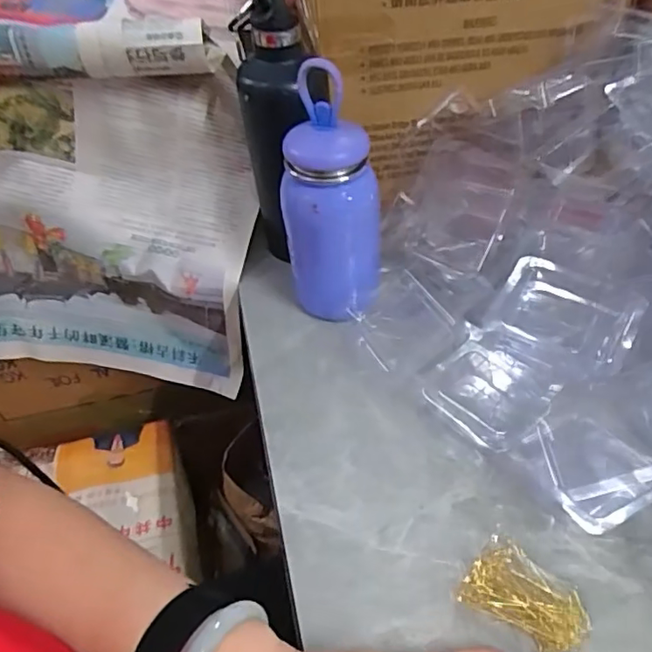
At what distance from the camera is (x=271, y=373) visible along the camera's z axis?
0.458m

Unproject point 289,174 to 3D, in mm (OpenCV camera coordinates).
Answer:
(-23, -106, 421)

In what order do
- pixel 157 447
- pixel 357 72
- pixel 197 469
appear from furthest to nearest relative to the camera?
pixel 197 469, pixel 157 447, pixel 357 72

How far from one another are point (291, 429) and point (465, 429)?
129mm

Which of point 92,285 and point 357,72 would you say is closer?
point 357,72

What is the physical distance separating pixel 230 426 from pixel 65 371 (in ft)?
0.739

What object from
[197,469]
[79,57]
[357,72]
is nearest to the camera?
[79,57]

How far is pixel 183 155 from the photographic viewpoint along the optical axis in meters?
0.552

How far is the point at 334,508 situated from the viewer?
368 mm

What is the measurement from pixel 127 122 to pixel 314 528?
39.0 cm

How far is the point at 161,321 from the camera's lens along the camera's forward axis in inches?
24.00

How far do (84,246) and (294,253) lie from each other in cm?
22.5

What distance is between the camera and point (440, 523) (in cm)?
35.5

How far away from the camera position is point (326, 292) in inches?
18.81

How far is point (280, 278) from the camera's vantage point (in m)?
0.554

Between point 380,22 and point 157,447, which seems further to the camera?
point 157,447

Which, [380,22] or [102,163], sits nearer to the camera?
[380,22]

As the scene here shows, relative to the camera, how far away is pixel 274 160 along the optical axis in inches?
19.16

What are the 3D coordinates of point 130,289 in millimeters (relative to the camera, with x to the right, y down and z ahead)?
(-188, -32, 585)

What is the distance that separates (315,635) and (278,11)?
1.383 feet

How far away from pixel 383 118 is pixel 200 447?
1.784ft

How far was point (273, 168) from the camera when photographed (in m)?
0.496

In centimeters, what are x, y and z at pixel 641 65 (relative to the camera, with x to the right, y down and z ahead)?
(24.5, -20.0, 42.9)
